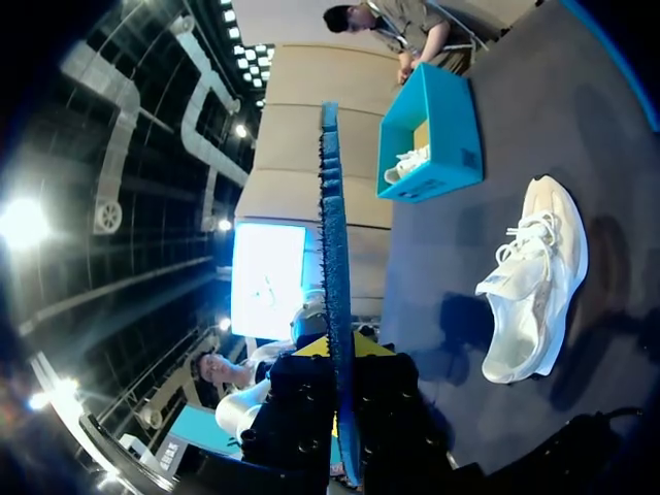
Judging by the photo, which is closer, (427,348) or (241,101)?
(427,348)

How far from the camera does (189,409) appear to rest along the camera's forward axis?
168.7 centimetres

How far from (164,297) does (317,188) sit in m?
5.678

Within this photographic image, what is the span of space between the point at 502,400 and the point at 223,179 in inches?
301.73

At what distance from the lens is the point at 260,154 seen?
211.6 cm

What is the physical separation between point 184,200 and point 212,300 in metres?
3.687

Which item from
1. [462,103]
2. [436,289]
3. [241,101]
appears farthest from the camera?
[241,101]

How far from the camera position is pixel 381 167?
0.709 m

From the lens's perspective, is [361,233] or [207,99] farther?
[207,99]

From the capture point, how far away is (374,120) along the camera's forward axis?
2144mm

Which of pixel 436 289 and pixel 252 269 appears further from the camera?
pixel 252 269

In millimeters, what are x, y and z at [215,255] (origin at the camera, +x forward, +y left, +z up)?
(6446, 4386, -60)

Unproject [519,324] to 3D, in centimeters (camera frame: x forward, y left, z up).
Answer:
(21.2, -23.6, -9.6)

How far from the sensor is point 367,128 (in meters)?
2.156

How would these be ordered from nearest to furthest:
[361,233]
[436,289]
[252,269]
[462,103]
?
[462,103], [436,289], [252,269], [361,233]

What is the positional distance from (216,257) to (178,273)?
1.590 m

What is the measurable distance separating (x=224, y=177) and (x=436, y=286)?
735.4 cm

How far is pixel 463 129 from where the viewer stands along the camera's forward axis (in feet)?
1.198

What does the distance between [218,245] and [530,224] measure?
7.643 m

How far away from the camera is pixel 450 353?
17.60 inches

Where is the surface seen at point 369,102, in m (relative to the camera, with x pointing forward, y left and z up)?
(2.040, -0.287, 1.721)

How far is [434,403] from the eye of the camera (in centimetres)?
44.9

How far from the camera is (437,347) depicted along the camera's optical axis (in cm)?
50.6
